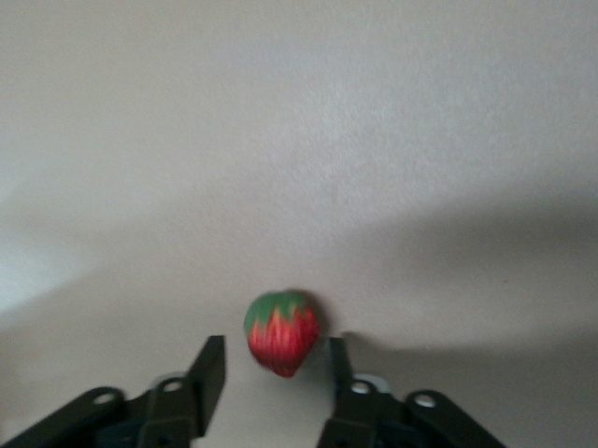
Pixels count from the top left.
Operator: I want to touch the strawberry seen at [281, 326]. How should I move, in my own frame?
Robot: right 0.00 m, up 0.02 m, back 0.01 m
